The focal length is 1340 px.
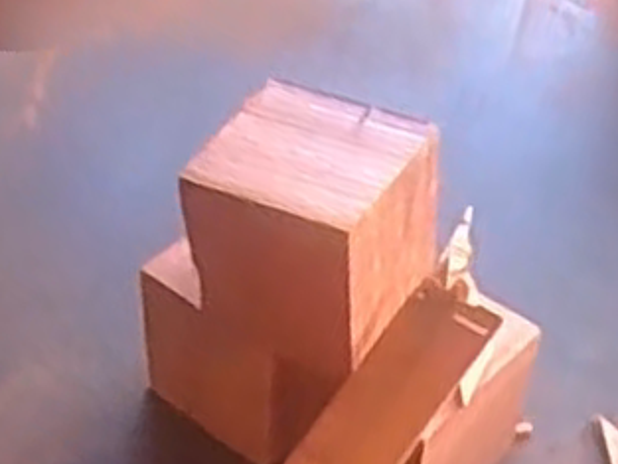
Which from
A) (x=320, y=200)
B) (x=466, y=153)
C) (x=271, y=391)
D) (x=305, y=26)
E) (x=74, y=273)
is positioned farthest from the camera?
(x=305, y=26)

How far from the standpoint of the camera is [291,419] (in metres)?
0.399

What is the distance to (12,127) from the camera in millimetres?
557

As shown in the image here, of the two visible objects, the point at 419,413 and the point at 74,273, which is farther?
the point at 74,273

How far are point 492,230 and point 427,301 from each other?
0.140 meters

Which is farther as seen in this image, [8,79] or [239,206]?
[8,79]

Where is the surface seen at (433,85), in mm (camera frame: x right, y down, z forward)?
(55, -64, 593)

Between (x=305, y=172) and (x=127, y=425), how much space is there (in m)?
0.121

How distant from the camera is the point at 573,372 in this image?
472 mm

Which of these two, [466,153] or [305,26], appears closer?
[466,153]

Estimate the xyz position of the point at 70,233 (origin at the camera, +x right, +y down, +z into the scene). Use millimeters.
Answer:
(-89, 1, 504)

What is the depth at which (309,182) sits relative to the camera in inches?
14.56

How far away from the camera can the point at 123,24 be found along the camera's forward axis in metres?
0.603

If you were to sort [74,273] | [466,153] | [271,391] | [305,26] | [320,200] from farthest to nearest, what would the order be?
[305,26], [466,153], [74,273], [271,391], [320,200]

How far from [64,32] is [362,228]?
0.934 feet

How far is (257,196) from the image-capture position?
365mm

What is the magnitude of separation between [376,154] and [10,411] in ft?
0.520

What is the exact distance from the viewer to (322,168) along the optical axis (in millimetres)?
376

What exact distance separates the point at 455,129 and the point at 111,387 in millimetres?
198

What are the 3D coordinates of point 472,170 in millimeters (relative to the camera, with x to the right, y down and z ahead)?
(67, -25, 548)

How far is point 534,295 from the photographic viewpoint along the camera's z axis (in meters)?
0.496

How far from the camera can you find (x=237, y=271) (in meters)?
0.385

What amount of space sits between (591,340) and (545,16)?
0.688 feet
